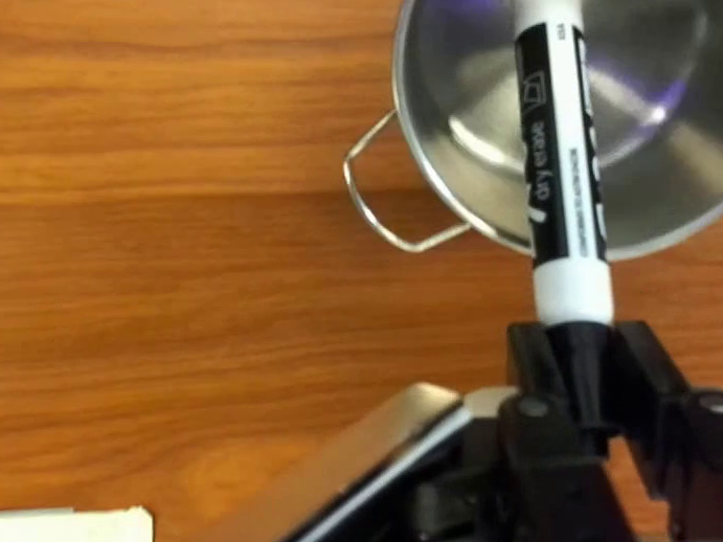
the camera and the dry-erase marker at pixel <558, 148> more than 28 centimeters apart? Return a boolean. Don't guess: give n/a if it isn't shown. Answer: false
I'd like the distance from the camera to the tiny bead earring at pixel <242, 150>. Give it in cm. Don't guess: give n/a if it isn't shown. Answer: n/a
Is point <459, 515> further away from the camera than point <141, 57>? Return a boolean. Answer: false
